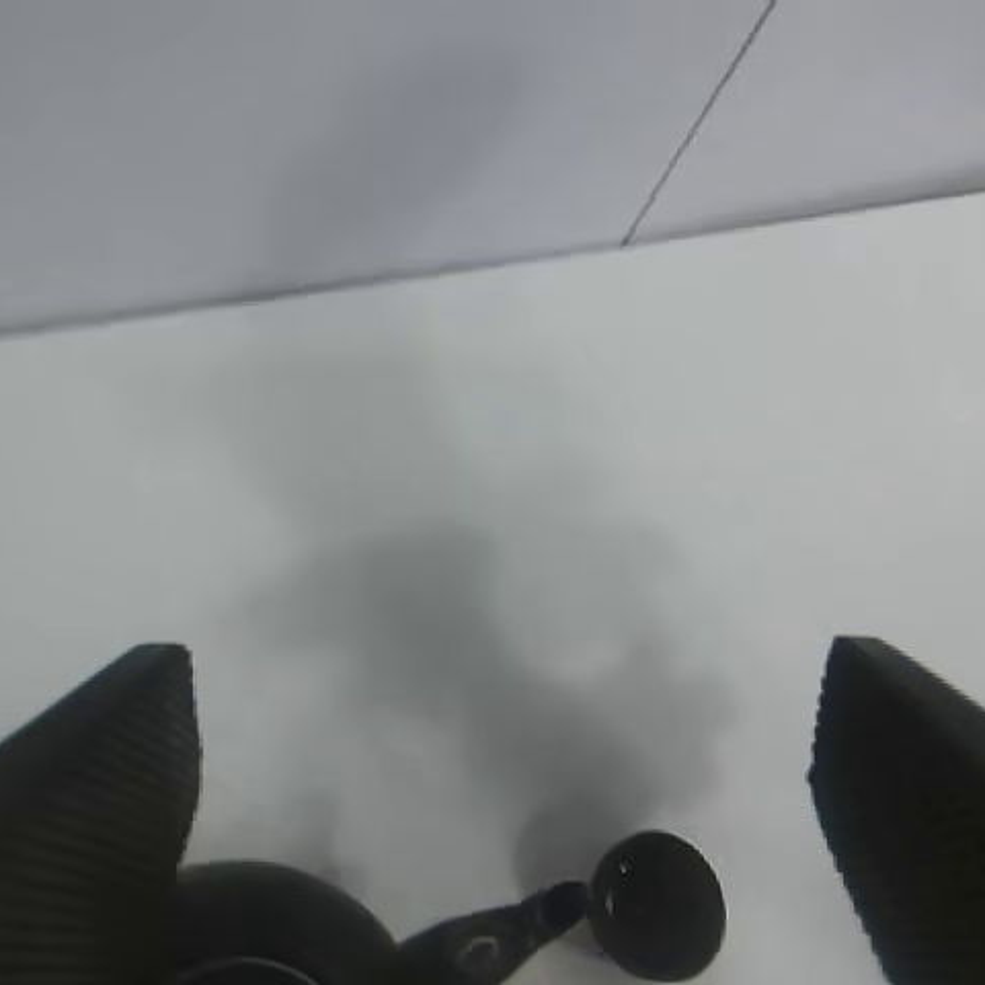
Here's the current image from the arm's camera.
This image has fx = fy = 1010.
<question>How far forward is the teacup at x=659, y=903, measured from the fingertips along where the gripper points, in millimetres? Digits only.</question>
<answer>207</answer>
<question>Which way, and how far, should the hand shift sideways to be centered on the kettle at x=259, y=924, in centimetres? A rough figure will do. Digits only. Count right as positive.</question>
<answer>-7</answer>
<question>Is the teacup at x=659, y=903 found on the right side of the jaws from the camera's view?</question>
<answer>yes</answer>
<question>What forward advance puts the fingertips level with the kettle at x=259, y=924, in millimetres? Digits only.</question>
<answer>136</answer>
